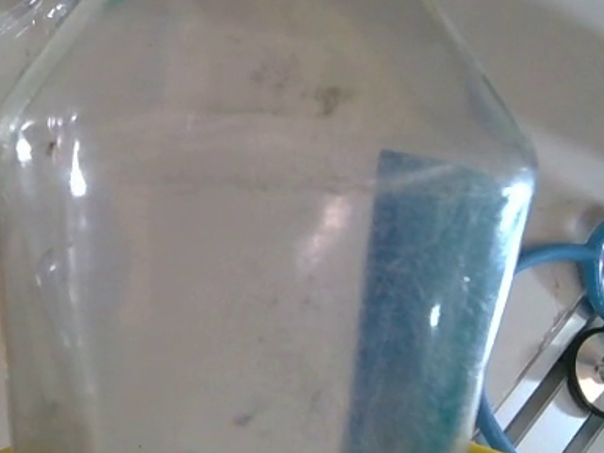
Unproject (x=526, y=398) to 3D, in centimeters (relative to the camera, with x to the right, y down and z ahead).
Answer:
(10.9, 8.5, 31.8)

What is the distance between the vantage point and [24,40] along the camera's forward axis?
233 millimetres

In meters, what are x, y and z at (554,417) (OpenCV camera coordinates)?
(0.124, 0.095, 0.322)

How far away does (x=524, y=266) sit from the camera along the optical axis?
32.8 centimetres

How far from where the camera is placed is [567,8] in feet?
1.247

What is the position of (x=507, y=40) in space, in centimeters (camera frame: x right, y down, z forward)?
(11.3, -10.4, 36.0)

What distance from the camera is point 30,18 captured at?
0.229 m

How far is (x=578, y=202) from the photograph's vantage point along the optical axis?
353mm

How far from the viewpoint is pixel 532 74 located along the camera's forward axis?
1.185 feet

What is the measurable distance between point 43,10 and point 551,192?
10.59 inches

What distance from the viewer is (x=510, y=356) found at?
0.320m

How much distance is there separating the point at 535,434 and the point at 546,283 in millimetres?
76

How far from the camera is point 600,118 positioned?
37.0 centimetres

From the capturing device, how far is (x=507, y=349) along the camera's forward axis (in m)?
0.319
